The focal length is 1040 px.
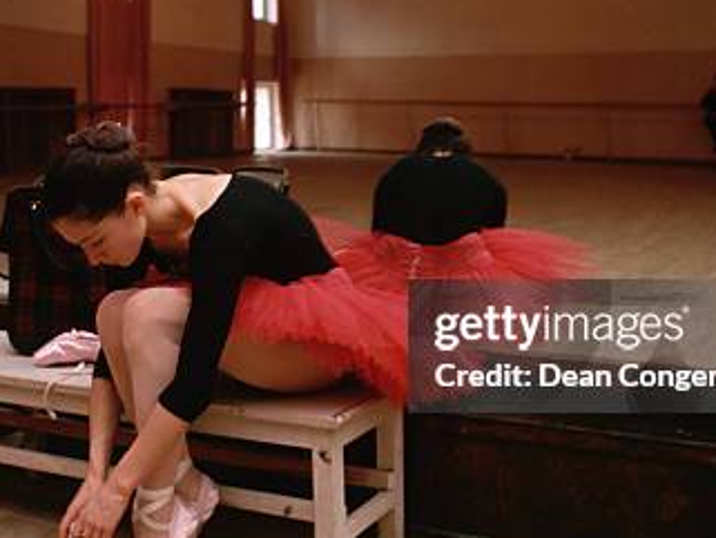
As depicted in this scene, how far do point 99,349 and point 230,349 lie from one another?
0.38 meters

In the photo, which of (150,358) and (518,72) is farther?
(518,72)

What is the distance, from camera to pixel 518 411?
2292mm

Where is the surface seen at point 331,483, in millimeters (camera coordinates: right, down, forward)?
(-53, 403, 2002)

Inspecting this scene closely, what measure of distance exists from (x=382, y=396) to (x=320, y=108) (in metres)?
13.8

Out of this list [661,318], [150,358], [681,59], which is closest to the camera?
[150,358]

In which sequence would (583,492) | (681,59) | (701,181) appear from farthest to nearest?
(681,59) > (701,181) > (583,492)

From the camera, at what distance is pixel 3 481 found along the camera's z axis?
8.69 feet

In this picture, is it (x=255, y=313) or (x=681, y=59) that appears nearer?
(x=255, y=313)

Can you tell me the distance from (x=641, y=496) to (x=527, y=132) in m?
12.4

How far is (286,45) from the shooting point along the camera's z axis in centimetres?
1536

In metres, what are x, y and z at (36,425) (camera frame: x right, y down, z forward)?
(-0.81, 0.39, 2.61)

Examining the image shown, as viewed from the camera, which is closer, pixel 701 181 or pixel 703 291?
pixel 703 291

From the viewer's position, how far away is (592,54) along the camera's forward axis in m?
13.7

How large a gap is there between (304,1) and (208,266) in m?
14.2

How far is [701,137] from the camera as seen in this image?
13.3m

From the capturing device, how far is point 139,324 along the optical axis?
1.92 meters

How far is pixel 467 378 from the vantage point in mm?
2297

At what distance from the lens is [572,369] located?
7.72 feet

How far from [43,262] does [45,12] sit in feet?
28.7

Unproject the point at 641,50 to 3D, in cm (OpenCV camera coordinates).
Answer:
(362, -281, 1344)

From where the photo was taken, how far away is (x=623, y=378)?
2.33 m

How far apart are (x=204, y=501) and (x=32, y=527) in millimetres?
547
